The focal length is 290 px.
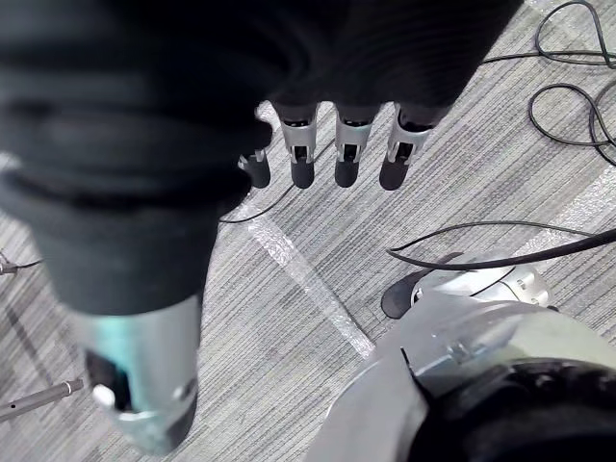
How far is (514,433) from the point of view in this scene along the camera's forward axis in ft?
0.318

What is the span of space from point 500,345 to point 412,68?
0.404 ft

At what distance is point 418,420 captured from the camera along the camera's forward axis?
0.106 meters

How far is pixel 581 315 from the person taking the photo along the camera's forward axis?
492 millimetres

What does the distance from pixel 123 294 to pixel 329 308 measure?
0.577 meters

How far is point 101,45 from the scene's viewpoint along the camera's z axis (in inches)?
1.49

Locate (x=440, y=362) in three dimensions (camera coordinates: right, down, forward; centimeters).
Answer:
(6.2, 5.3, 12.9)

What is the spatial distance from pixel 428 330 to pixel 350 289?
43.6 cm

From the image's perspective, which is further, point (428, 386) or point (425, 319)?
point (425, 319)

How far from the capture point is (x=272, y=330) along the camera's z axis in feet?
2.120

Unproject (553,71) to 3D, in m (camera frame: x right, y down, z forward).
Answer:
(0.458, -0.309, 0.517)

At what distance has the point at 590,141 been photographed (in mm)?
497

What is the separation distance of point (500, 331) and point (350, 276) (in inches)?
18.33

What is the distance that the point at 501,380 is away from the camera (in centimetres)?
11.1

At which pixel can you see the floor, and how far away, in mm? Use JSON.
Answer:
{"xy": [241, 318], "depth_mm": 670}

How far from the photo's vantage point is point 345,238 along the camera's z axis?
24.03 inches

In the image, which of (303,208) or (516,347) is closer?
(516,347)

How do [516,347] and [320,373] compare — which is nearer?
[516,347]
